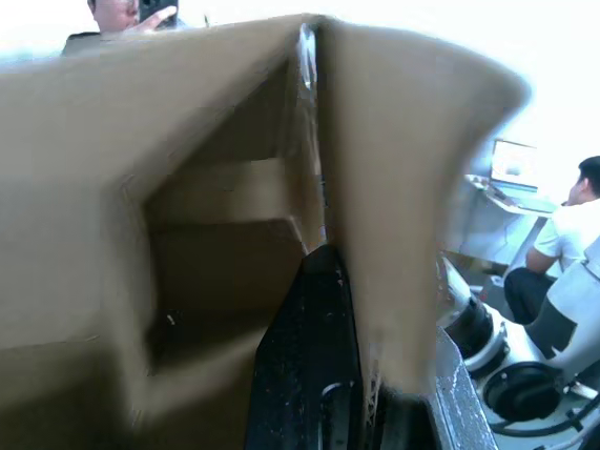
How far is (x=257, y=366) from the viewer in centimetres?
6.3

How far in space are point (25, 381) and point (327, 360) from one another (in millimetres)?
53

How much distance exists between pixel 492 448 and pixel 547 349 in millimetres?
331

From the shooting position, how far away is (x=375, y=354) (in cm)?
6.3

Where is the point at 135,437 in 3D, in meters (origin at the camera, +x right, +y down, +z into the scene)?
(-0.035, 0.046, 0.088)

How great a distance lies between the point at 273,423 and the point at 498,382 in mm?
324

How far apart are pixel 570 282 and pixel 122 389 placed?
358 millimetres

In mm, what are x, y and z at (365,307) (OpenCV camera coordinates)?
(10, 13, 66)

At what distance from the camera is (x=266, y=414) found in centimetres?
5.7

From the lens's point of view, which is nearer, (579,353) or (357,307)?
(357,307)

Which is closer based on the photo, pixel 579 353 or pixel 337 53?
pixel 337 53

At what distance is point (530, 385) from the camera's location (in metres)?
0.315

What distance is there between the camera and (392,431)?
0.061 metres

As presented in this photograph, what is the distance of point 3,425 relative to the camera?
0.242 ft

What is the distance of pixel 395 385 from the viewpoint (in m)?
0.061

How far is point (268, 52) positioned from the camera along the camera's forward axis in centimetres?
6.5

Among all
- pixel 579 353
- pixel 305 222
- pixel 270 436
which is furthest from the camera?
pixel 579 353

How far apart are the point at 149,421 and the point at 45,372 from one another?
0.027 m

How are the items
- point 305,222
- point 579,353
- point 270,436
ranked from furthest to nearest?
1. point 579,353
2. point 305,222
3. point 270,436

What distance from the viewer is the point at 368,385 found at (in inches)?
2.45

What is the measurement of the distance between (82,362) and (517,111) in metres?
0.082

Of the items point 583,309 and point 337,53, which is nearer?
point 337,53

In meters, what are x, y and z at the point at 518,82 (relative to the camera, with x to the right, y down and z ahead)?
(0.032, -0.021, 0.059)
